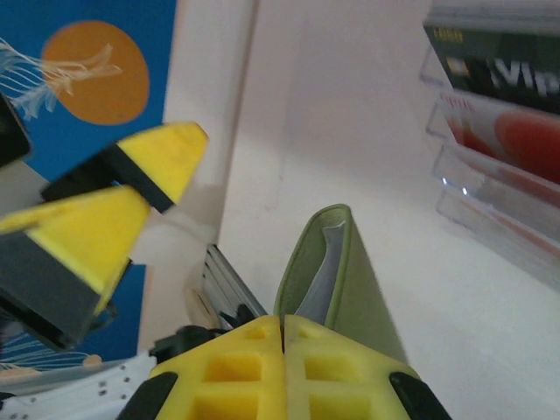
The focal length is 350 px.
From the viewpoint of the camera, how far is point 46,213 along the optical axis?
0.138 metres

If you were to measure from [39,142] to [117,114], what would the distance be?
130mm

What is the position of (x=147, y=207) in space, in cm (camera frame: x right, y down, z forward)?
(-5.4, -0.1, 14.3)

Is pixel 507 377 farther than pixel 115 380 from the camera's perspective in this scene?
No

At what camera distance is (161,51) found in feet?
1.953

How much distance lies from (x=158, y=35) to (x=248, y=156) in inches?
10.12

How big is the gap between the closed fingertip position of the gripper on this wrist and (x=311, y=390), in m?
0.036

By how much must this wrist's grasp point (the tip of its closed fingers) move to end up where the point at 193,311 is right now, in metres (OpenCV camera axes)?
(-0.175, 0.176, 0.611)

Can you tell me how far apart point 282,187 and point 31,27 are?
1.461 ft

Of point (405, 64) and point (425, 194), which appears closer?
point (425, 194)

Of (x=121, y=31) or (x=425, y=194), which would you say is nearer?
(x=425, y=194)

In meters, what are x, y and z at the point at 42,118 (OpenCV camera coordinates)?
(-0.380, -0.147, 0.548)

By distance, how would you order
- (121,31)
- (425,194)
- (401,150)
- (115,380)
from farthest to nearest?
1. (121,31)
2. (115,380)
3. (401,150)
4. (425,194)

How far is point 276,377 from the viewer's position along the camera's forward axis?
62mm

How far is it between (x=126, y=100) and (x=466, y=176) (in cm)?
55.5

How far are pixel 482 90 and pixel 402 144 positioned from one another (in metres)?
0.146

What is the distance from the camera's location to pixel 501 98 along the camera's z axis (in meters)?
0.153

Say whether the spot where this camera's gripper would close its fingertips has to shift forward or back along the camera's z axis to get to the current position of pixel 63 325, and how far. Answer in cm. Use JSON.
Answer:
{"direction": "forward", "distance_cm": 4.9}

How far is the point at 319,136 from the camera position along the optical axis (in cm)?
41.6

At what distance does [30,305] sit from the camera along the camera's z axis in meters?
0.139

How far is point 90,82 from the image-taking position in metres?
0.563

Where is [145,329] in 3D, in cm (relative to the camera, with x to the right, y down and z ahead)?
(-29.2, 26.3, 75.2)

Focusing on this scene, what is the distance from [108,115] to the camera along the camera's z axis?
590mm

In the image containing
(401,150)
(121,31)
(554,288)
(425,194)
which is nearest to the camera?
(554,288)

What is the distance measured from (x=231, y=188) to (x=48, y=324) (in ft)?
1.699

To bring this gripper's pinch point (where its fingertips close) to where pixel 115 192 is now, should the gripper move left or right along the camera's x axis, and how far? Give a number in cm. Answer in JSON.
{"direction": "left", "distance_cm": 6.7}

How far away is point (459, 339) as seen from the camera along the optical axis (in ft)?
0.813
